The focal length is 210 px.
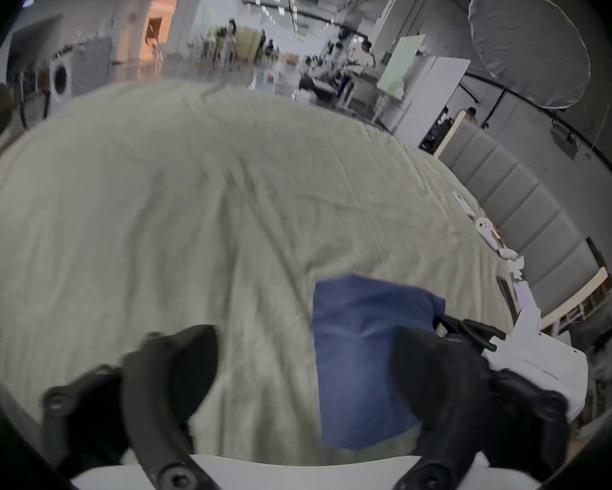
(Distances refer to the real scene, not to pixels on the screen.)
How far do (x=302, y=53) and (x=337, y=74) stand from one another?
2936 millimetres

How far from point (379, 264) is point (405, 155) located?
718 mm

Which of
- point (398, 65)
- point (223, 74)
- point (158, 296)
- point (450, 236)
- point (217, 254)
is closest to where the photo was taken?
point (158, 296)

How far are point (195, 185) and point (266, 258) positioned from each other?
15.3 cm

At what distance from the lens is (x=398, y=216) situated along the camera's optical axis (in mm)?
404

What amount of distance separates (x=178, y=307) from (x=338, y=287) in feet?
0.57

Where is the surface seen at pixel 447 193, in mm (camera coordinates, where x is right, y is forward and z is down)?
(565, 677, -197)

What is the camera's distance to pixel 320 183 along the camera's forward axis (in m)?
0.37

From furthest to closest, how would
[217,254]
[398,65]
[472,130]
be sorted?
[398,65] → [472,130] → [217,254]

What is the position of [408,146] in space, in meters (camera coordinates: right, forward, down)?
(0.565, 0.955, -0.538)

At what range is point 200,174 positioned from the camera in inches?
10.94

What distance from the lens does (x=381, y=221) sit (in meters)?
0.36

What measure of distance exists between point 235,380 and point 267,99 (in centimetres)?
87.3

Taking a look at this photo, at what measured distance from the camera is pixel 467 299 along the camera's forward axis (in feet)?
1.06

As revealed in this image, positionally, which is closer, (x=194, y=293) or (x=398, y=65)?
(x=194, y=293)

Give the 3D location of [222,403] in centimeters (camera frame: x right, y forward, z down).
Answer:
(-6.8, 12.8, 13.2)

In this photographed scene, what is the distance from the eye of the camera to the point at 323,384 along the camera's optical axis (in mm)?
168

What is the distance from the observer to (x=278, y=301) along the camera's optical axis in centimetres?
20.6

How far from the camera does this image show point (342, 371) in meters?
0.17

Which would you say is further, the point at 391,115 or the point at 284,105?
the point at 391,115

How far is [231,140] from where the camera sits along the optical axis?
0.37 m

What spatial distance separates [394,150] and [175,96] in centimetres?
85.7

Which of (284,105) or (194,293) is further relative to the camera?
(284,105)
